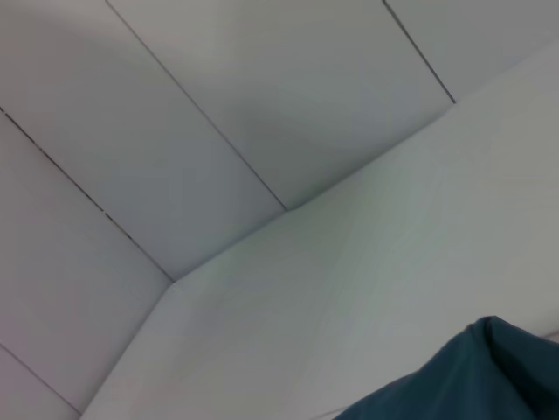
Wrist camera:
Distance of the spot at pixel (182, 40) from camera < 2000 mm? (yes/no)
Yes.
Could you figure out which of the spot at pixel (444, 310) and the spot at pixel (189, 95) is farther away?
The spot at pixel (189, 95) is the farther one.
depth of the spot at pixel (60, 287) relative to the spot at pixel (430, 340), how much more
It's 602 mm farther away.
